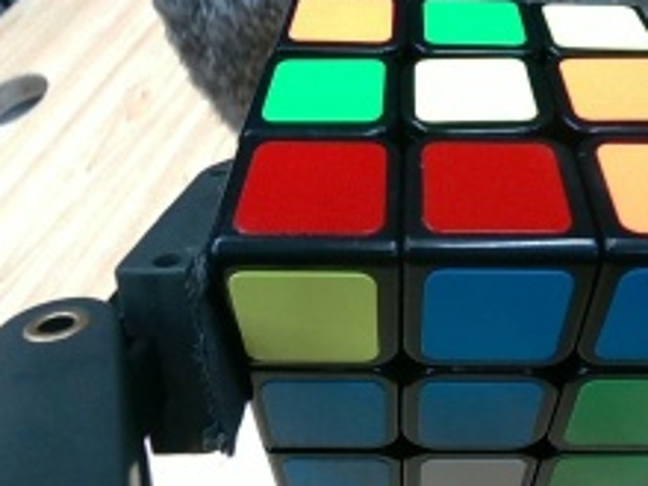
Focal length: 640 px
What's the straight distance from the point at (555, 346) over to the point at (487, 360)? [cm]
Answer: 0.9cm.
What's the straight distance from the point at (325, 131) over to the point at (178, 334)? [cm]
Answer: 3.1cm.
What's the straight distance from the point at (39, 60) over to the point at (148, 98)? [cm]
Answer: 11.4cm.
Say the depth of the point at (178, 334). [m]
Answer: 0.077m.
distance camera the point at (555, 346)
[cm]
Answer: 7.7cm.
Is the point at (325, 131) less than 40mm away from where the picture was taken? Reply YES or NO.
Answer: NO.
